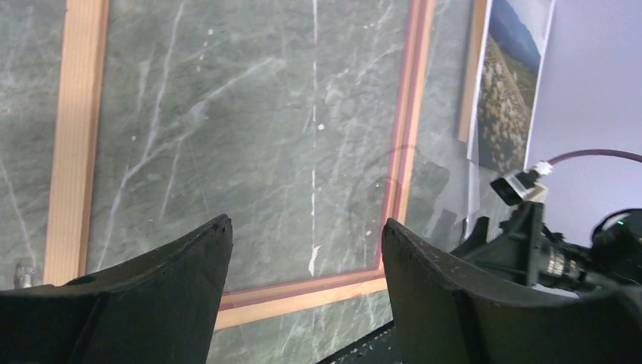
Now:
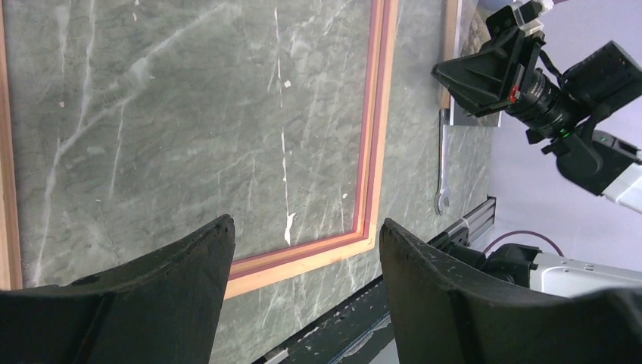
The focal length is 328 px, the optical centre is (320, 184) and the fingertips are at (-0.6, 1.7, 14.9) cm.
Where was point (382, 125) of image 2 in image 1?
[408, 167]
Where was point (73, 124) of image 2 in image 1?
[140, 155]
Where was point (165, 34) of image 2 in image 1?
[220, 83]
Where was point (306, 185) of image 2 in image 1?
[332, 220]
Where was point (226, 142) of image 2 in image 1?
[263, 176]
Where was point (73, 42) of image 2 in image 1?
[149, 89]
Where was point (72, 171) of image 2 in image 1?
[134, 193]
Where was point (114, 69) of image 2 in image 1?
[177, 111]
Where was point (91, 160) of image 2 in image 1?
[150, 185]
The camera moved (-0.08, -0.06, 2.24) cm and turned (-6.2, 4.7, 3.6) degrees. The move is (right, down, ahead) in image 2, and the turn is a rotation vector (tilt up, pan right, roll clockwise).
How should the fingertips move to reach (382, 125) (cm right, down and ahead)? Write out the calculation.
In image 1: (408, 167)
Lens distortion: small
With the camera's turn undone = (408, 167) rotated by (6.2, -4.7, -3.6) degrees = (378, 127)
Disparity in x = 378 − 382 = -4 px, too small to triangulate
Depth by eye ≈ 38.3 cm
Right of the camera = (x − centre x) × depth / focal length = (382 − 320) × 38.3 / 328 = 7.2 cm
Down from the camera = (y − centre y) × depth / focal length = (125 − 184) × 38.3 / 328 = -6.9 cm
From the fingertips = (right, down, depth) − fingertips = (7.2, -6.9, 38.3) − (-0.6, 1.7, 14.9) = (7.8, -8.6, 23.4) cm
Is that point where the fingertips would close? no
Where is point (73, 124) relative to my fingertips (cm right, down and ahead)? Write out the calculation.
In image 1: (140, 155)
Lens distortion: small
With the camera's turn undone = (140, 155) rotated by (6.2, -4.7, -3.6) degrees = (98, 129)
Disparity in x = 98 − 73 = 25 px
Pixels from centre = 98 − 320 = -222 px
Depth = (focal length × move right − pixels from centre × move ahead) / disparity = (328 × (-0.08) − (-222) × 2.24) / 25 = (-26.24 − (-497.28)) / 25 = 471.04 / 25 = 18.8 cm
Right of the camera = (x − centre x) × depth / focal length = (73 − 320) × 18.8 / 328 = -14.2 cm
Down from the camera = (y − centre y) × depth / focal length = (124 − 184) × 18.8 / 328 = -3.4 cm
From the fingertips = (right, down, depth) − fingertips = (-14.2, -3.4, 18.8) − (-0.6, 1.7, 14.9) = (-13.6, -5.1, 3.9) cm
Is that point where the fingertips would close? no
